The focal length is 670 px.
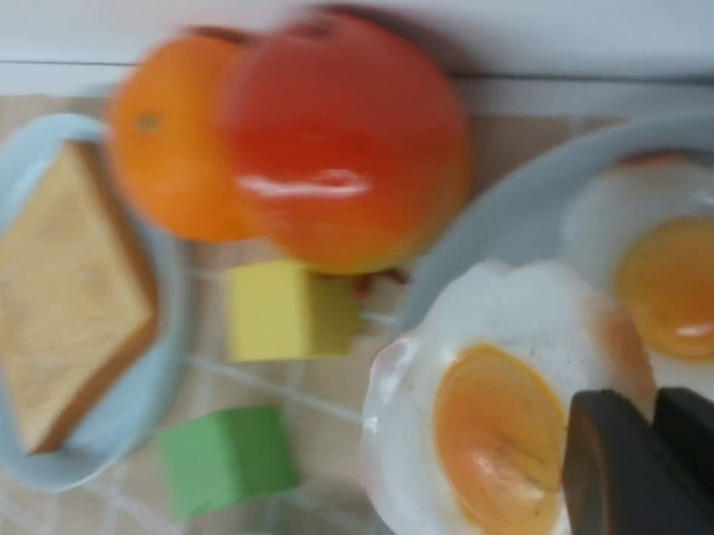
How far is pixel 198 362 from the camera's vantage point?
1.017 feet

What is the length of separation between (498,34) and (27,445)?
30.2 centimetres

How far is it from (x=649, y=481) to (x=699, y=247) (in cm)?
11.1

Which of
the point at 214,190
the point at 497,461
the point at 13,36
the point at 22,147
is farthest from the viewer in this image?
the point at 22,147

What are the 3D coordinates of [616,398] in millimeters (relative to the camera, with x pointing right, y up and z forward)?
(40, -20, 104)

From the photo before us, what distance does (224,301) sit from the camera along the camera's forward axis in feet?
0.994

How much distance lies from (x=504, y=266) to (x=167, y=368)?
205 millimetres

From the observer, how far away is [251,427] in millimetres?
264

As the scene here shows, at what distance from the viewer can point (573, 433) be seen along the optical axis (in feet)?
0.376

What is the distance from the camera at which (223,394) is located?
29.9cm

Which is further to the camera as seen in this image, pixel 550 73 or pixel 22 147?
pixel 22 147

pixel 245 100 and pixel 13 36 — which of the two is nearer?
pixel 245 100

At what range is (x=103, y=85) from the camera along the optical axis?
14.30 inches

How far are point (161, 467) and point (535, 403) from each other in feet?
0.767

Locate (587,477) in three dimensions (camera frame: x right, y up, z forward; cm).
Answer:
(3.4, -3.1, 9.7)

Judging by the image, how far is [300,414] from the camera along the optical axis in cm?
27.4

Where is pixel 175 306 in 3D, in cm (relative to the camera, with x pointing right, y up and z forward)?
(-8.2, -1.8, 30.6)

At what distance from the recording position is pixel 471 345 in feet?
0.498

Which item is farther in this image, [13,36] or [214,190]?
[13,36]

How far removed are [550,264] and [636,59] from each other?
0.082 m

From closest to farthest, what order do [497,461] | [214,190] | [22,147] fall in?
[497,461], [214,190], [22,147]

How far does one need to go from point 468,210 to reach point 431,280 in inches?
1.00

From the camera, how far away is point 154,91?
0.801ft
